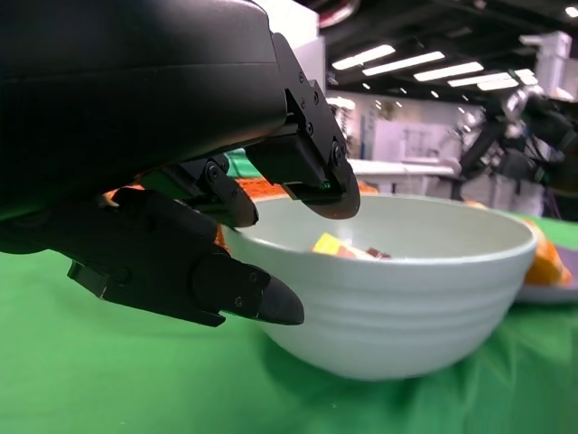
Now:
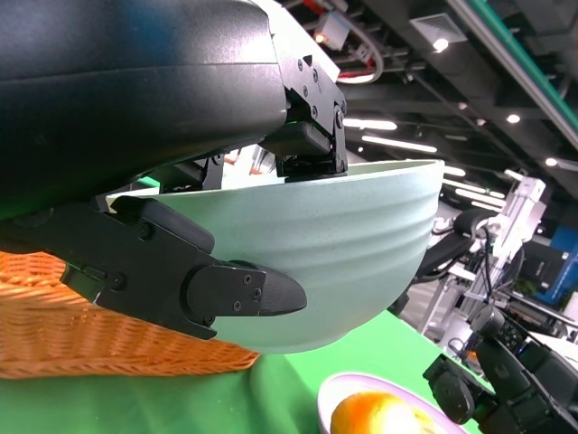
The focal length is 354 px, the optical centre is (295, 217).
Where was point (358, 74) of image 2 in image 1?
[335, 10]
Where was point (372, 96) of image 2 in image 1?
[358, 28]
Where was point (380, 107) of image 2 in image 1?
[370, 35]
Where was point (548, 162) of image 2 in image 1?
[569, 12]
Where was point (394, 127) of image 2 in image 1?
[392, 50]
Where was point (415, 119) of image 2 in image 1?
[410, 31]
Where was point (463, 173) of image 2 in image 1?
[480, 66]
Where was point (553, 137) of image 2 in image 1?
out of view
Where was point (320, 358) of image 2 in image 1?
hidden
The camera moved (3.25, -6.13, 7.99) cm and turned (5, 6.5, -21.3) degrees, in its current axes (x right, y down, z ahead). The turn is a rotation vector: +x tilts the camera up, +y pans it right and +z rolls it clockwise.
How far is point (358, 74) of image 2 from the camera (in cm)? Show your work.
Same point in image 1: (335, 10)
Lens distortion: small
Without the rotation = (335, 10) rotated by (-5, -6.5, 21.3) degrees = (357, 71)
Shift in y = 71 - 74 = -3 px, too small to triangulate
Depth by eye ≈ 560.6 cm
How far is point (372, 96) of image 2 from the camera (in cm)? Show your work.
Same point in image 1: (358, 28)
Lens distortion: small
Without the rotation = (358, 28) rotated by (-5, -6.5, 21.3) degrees = (371, 95)
Shift in x = 371 - 372 = -1 px, too small to triangulate
Depth by eye ≈ 582.8 cm
